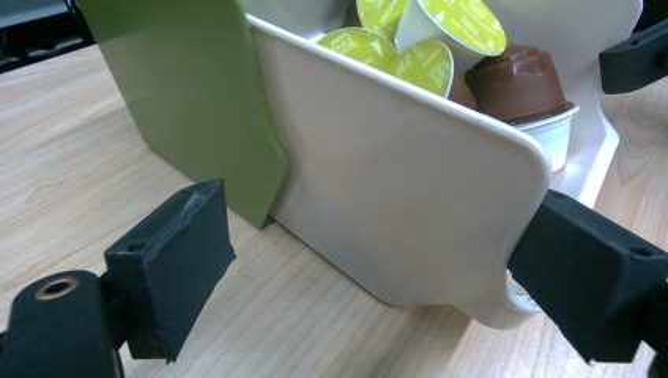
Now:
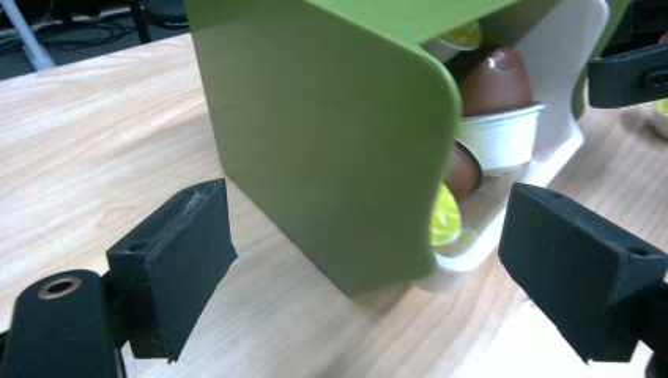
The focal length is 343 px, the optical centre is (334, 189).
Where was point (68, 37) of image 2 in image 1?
hidden
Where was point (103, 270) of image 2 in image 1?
[31, 234]
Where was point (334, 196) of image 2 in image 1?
[209, 126]
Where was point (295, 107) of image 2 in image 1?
[161, 53]
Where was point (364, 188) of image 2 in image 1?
[220, 107]
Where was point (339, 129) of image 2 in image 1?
[189, 60]
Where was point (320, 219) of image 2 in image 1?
[212, 156]
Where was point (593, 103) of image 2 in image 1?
moved
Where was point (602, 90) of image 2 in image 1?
moved
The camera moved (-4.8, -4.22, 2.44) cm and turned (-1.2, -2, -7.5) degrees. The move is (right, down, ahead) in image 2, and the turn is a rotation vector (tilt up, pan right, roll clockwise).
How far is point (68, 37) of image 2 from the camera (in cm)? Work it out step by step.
Same point in image 1: hidden, so can't triangulate
Depth ~ 151.4 cm
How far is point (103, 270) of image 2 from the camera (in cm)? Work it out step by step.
Same point in image 1: (31, 234)
Lens distortion: small
Corrected for the turn = (31, 234) rotated by (1.2, 2, 7.5) degrees = (49, 188)
Parallax in y = 188 - 270 = -82 px
Pixels from centre = 188 - 189 = -1 px
Depth = (focal length * move down - pixels from centre * move ahead) / parallax = (343 * (-4.22) - (-1) * 2.44) / (-82) = (-1447.46 - (-2.44)) / (-82) = -1445.02 / (-82) = 17.6 cm
